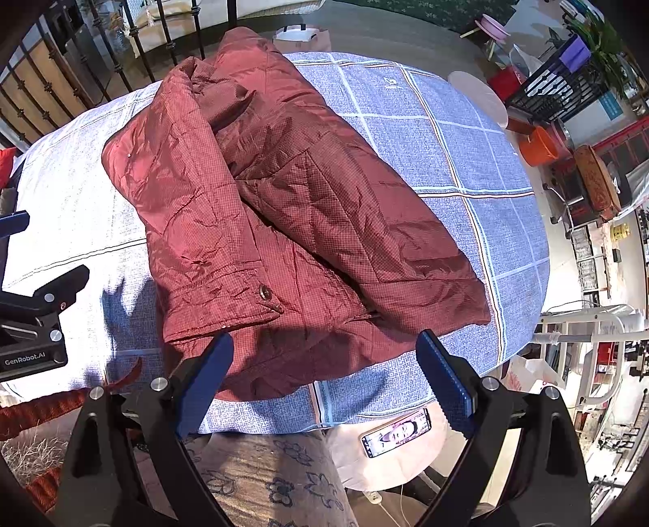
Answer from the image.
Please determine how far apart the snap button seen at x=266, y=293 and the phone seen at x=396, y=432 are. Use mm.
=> Close to 527 mm.
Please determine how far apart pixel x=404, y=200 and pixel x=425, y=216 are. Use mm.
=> Close to 35 mm.
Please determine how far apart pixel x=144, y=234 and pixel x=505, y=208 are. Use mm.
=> Close to 644 mm.
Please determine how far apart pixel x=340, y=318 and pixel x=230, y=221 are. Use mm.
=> Close to 132 mm.
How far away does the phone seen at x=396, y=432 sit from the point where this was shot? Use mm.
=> Roughly 489 mm from the viewpoint.
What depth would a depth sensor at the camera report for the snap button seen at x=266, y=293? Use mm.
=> The snap button seen at x=266, y=293 sits about 206 mm away.
